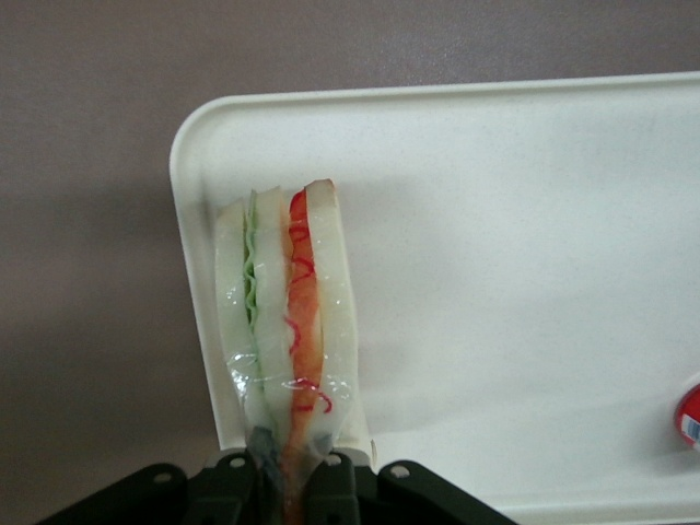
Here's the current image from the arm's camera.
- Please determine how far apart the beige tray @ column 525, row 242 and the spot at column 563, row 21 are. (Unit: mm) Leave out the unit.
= 105
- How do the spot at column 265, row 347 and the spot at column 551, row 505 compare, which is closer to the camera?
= spot at column 265, row 347
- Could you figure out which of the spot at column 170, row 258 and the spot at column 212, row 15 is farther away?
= spot at column 170, row 258
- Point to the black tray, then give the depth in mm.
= no black tray in view
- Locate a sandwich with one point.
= column 287, row 317
